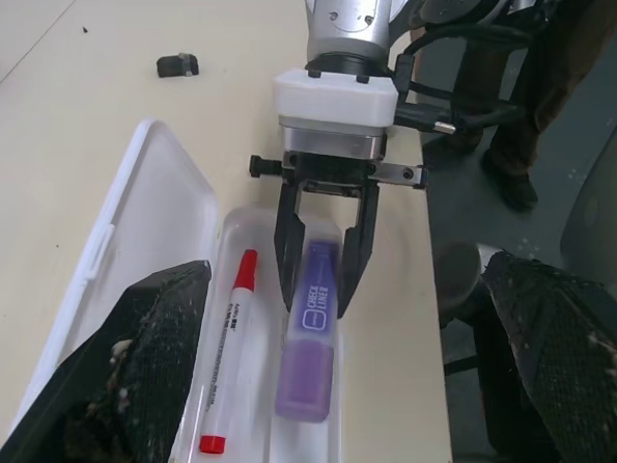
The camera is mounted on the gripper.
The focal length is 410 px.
Prompt: distance from camera to the red marker at x=229, y=350? Use a full sentence.
Response: Seen from the camera, the red marker at x=229, y=350 lies at a depth of 24.6 cm.

Prompt: How far off is pixel x=360, y=37 from whoever took this picture? Use a full sentence.
Response: The camera is separated from pixel x=360, y=37 by 20.8 cm.

Prompt: From this vantage point, how far off is the purple highlighter at x=306, y=344? Use a full sentence.
Response: The range from the camera to the purple highlighter at x=306, y=344 is 23.4 cm.

Prompt: closer to camera: pixel x=84, y=27 or pixel x=59, y=341? Use a full sentence.
Response: Between pixel x=59, y=341 and pixel x=84, y=27, the nearer to the camera turns out to be pixel x=59, y=341.

Prompt: What's the depth to pixel x=318, y=335? Use a full sentence.
Response: Pixel x=318, y=335 lies at roughly 23.6 cm from the camera.

Prompt: How far is pixel x=84, y=27 located from the red marker at x=229, y=350? Use a full sentence.
Response: A string stretched from pixel x=84, y=27 to the red marker at x=229, y=350 would measure 39.8 cm.

Prompt: The purple highlighter at x=306, y=344 from pixel x=283, y=173, distance? Use a full sentence.
Response: The real-world distance between the purple highlighter at x=306, y=344 and pixel x=283, y=173 is approximately 9.8 cm.

Prompt: Determine the additional camera distance of pixel x=297, y=224 over pixel x=147, y=372. Use a full sentence.
Response: In this image, pixel x=297, y=224 is behind pixel x=147, y=372 by roughly 17.3 cm.

